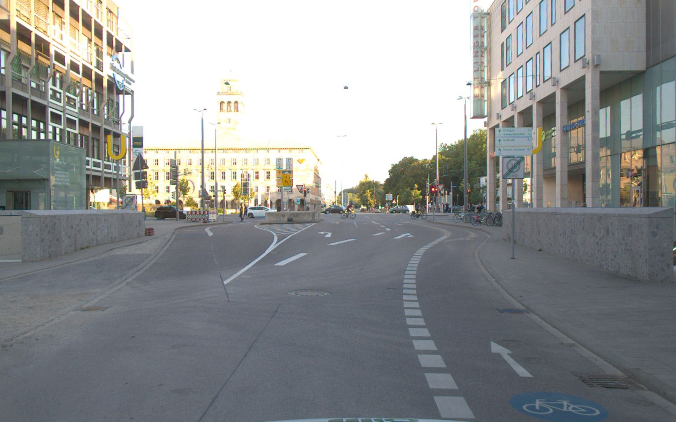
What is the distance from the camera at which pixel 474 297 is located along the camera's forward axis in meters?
10.2

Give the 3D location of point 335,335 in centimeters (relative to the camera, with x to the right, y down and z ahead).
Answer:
(-10, 153, 710)

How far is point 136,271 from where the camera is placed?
562 inches

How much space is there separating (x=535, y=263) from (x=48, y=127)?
35.1 meters

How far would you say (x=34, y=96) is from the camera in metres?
38.6

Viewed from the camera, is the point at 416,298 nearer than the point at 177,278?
Yes

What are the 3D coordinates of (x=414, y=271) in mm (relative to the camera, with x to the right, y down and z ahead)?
(1708, 1467, 13662)

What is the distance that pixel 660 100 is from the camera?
32.7 m

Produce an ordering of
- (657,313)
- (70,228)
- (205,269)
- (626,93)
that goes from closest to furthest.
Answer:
(657,313) → (205,269) → (70,228) → (626,93)

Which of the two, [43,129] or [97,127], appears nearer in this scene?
[43,129]

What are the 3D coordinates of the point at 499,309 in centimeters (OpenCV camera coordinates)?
(249, 156, 906)

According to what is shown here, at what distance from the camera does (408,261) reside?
15604 millimetres

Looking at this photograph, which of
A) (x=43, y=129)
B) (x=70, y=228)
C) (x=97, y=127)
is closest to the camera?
(x=70, y=228)

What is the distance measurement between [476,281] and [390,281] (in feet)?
6.15

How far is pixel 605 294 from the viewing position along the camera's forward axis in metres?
10.00

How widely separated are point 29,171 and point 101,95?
94.7ft

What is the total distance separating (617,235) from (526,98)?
119ft

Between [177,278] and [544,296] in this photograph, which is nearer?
[544,296]

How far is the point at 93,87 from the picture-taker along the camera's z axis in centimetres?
4596

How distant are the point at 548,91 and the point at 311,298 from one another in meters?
36.7

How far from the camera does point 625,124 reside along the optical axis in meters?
36.8

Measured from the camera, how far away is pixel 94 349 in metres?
6.66

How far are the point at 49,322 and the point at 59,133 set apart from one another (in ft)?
119
